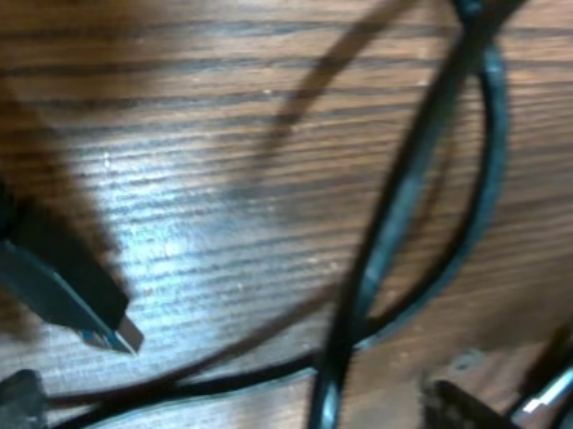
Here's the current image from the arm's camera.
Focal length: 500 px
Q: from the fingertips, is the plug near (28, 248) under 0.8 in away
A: no
